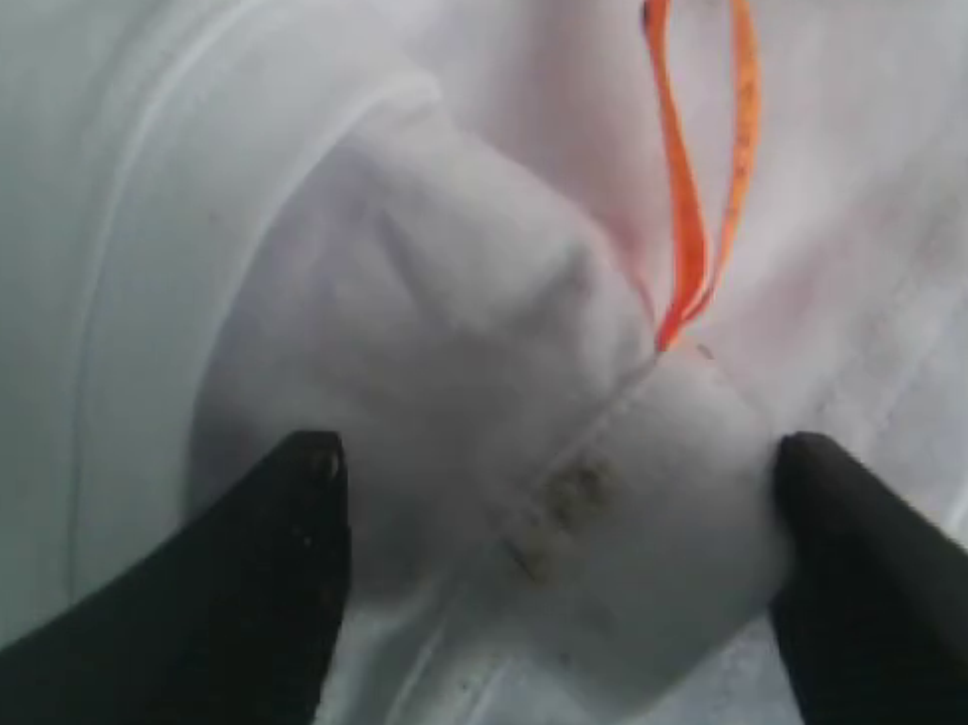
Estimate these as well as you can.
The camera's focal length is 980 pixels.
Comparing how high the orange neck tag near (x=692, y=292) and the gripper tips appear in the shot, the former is higher.
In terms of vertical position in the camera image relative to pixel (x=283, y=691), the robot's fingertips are further up.
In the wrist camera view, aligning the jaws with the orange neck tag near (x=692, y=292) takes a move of 2.0 cm to the right and 1.8 cm up.
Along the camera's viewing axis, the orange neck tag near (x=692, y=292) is 13.4 cm out.
